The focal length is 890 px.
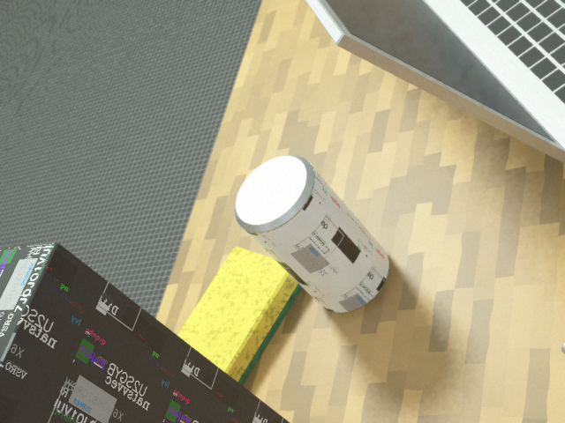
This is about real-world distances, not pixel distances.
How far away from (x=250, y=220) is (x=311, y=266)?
0.188 ft

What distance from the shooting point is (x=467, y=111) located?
0.588m

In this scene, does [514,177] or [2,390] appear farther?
[514,177]

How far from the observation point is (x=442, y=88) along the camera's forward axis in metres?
0.571

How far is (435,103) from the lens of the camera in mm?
764

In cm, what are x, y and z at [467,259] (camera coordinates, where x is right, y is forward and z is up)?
(13.5, 65.0, -3.5)

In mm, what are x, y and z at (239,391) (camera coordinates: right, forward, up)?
(-22, 458, -93)

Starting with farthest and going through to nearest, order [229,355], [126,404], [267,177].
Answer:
[229,355]
[267,177]
[126,404]

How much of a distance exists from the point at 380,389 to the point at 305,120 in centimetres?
31.1

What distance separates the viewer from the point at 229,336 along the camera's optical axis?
70.1 centimetres

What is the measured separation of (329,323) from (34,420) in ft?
1.175

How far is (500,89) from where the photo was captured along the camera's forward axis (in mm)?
682

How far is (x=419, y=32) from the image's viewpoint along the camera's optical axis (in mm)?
678

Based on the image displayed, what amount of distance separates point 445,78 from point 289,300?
0.227 meters

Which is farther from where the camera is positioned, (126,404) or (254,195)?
(254,195)

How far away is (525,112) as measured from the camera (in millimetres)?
667

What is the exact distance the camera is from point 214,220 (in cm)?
83.6
